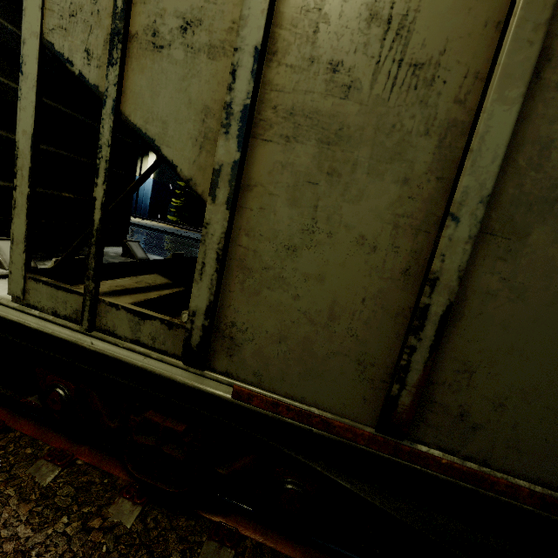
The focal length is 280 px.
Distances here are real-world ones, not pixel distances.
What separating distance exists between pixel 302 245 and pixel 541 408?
4.49ft

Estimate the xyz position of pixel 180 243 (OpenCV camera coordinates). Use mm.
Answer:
(-7449, -2682, 21188)

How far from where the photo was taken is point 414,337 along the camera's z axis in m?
1.33

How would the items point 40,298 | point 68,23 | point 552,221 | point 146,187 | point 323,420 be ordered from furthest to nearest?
point 146,187 > point 40,298 > point 68,23 > point 323,420 > point 552,221

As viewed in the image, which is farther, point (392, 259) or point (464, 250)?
point (392, 259)

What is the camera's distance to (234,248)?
157 cm

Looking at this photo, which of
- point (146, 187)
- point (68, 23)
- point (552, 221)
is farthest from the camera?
point (146, 187)

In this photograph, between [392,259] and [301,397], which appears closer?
[392,259]

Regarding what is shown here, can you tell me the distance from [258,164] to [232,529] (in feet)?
8.67

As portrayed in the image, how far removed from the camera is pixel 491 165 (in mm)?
1173

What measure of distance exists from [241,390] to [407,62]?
1858 millimetres

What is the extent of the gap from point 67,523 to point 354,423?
2.23 metres

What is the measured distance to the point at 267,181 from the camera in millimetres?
1479

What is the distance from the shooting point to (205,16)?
1451 millimetres

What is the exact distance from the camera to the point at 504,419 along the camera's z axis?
1351mm

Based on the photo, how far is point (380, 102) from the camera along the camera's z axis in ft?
4.30

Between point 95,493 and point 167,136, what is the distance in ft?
9.09

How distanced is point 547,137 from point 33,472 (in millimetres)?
4003

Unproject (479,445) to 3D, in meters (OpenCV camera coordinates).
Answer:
(1.00, 0.83, 1.39)

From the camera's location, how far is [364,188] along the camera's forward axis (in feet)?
4.50

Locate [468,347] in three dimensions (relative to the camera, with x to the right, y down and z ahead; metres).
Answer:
(0.92, 0.33, 1.35)

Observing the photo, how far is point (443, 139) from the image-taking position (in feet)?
4.17

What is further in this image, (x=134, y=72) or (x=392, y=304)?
(x=134, y=72)
